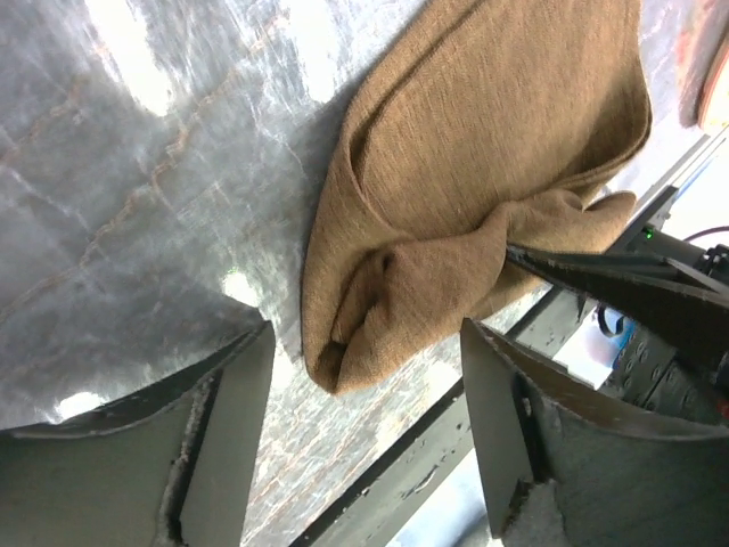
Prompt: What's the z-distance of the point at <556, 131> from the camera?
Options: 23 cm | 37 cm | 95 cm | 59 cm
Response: 23 cm

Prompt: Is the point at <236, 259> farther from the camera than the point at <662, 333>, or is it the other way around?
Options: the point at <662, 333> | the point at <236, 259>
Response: the point at <662, 333>

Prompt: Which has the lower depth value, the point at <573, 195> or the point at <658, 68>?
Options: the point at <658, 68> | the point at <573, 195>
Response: the point at <573, 195>

